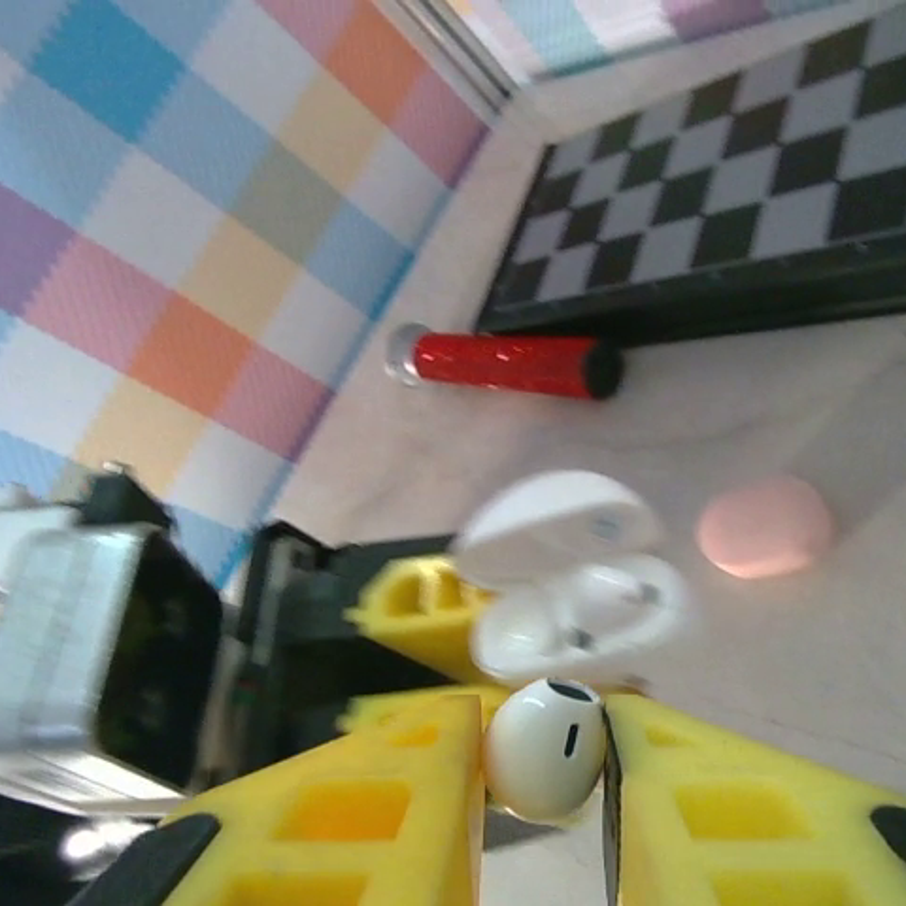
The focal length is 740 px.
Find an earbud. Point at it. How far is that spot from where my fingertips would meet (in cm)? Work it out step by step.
Where the fingertips would meet: at (542, 735), depth ≈ 9.3 cm
Earbud: at (546, 737), depth ≈ 8.1 cm
Ahead = object depth - fingertip depth = 8.1 - 9.3 = -1.2 cm
Right of the fingertips ≈ 0.0 cm
Down from the fingertips ≈ -0.4 cm
Distance = √(ahead² + right² + down²) = √((-1.2)² + 0.0² + (-0.4)²) = 1.3 cm
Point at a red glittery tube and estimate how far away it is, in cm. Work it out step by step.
Position in the image: (559, 367)
Edges: (508, 387), (511, 336)
Size in the image = √((511 - 508)² + (387 - 336)²) = 51 px
Actual size ≈ 3.4 cm
Depth = focal length · actual size / size in the image = 740 · 3.4 / 51 = 49.3 cm
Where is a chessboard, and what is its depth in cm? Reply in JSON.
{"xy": [886, 168], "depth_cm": 36.0}
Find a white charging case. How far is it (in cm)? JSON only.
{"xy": [584, 604], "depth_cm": 15.0}
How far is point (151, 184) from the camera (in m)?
0.647
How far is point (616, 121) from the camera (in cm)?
54.2
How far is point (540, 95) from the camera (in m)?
0.744
